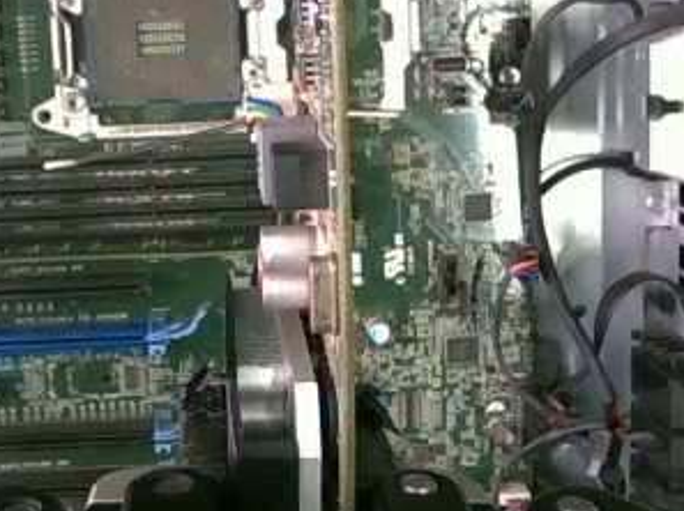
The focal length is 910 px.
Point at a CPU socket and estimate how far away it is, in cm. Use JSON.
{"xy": [164, 24], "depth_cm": 34.4}
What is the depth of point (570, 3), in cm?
35.1
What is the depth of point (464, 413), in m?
0.37
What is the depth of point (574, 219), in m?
0.37
